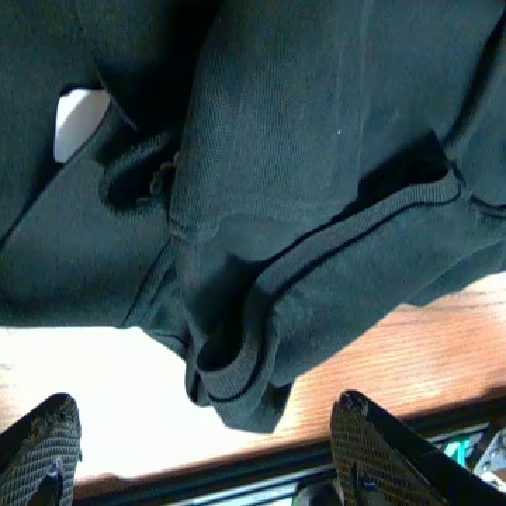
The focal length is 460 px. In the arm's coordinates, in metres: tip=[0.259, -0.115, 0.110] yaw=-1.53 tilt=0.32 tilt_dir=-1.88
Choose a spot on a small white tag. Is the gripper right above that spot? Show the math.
Small white tag: at (83, 104)
Where the gripper would land: (124, 194)
Error right in the picture: about -0.011 m
Error up in the picture: about 0.034 m
Picture right, in the arm's axes = (cos(yaw), sin(yaw)) = (cos(-1.53), sin(-1.53)) = (0.041, -0.999)
Picture up, in the arm's axes = (-sin(yaw), cos(yaw)) = (0.999, 0.041)
Move = error right * picture right + error up * picture up = -0.011 * (0.041, -0.999) + 0.034 * (0.999, 0.041) = (0.034, 0.012) m
New position = tip + move = (0.259, -0.115) + (0.034, 0.012) = (0.293, -0.103) m
Length of the move = sqrt(0.034^2 + 0.012^2) = 0.036 m
Lined up (within 0.02 m)? 0.036 >= 0.02, so no
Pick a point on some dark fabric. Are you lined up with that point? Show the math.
Dark fabric: at (405, 139)
Where the gripper would land: (124, 194)
Error right in the picture: about 0.138 m
Error up in the picture: about 0.008 m
Picture right, in the arm's axes = (cos(yaw), sin(yaw)) = (cos(-1.53), sin(-1.53)) = (0.041, -0.999)
Picture up, in the arm's axes = (-sin(yaw), cos(yaw)) = (0.999, 0.041)
Move = error right * picture right + error up * picture up = 0.138 * (0.041, -0.999) + 0.008 * (0.999, 0.041) = (0.014, -0.138) m
New position = tip + move = (0.259, -0.115) + (0.014, -0.138) = (0.273, -0.253) m
Length of the move = sqrt(0.014^2 + (-0.138)^2) = 0.139 m
Lined up (within 0.02 m)? 0.139 >= 0.02, so no
